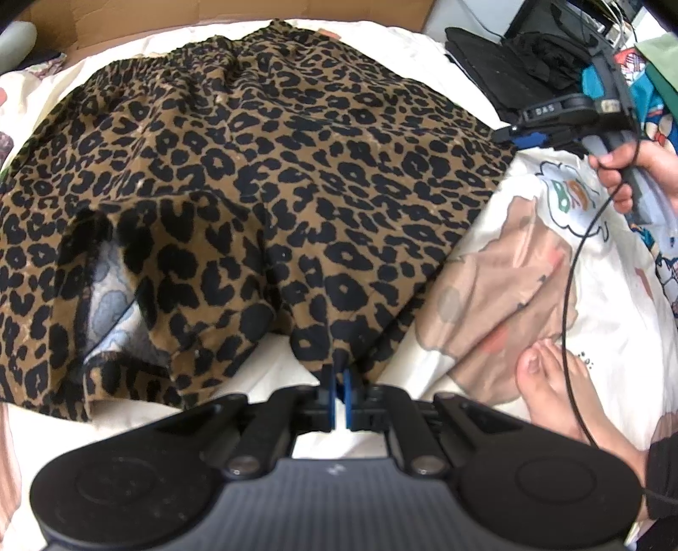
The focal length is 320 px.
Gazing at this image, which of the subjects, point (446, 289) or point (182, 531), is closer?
point (182, 531)

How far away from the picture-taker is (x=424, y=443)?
0.065 m

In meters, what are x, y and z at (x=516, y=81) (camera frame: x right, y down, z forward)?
(0.321, -0.378, 0.387)

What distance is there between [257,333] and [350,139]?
6.88 inches

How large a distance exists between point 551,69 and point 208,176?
705 millimetres

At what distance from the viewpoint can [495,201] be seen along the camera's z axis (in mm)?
267

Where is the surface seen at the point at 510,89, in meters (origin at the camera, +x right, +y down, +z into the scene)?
(0.288, -0.339, 0.371)

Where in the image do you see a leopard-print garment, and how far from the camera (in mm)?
[263,178], 205 mm

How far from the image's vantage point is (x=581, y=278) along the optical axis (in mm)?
270

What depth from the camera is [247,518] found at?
4.2cm

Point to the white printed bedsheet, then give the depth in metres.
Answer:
(529, 262), 0.246 metres

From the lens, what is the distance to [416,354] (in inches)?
7.72

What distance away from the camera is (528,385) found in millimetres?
209

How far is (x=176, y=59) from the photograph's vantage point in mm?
239

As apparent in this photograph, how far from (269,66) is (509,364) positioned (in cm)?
36.3

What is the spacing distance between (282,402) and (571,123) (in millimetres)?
342

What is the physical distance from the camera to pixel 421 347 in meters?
0.198

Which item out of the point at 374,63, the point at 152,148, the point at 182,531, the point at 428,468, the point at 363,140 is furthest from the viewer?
the point at 374,63

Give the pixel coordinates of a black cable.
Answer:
(565, 311)

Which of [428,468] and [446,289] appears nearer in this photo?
[428,468]
